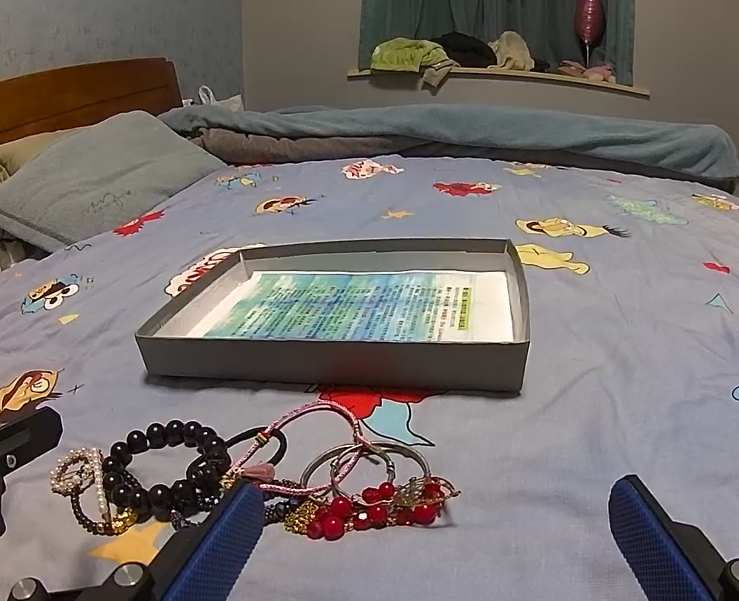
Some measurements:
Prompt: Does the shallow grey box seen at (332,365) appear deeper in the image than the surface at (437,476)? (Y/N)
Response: Y

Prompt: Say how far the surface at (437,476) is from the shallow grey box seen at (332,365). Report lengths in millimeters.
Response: 107 millimeters

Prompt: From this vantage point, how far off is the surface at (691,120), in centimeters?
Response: 172.8 centimeters

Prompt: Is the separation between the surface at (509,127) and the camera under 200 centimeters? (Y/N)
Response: Y

